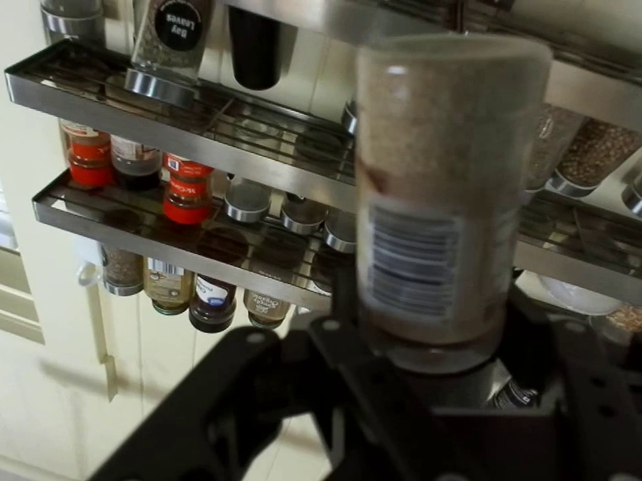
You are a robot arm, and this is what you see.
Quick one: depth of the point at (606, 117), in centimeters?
Approx. 29.7 cm.
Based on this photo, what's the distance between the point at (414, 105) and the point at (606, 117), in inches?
Approx. 9.9 in.
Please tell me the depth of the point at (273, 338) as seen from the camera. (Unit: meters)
Approx. 0.117 m.
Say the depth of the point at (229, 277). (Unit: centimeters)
Approx. 46.5 cm.
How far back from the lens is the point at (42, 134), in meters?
Approx. 0.492 m.
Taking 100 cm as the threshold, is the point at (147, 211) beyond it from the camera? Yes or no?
No.
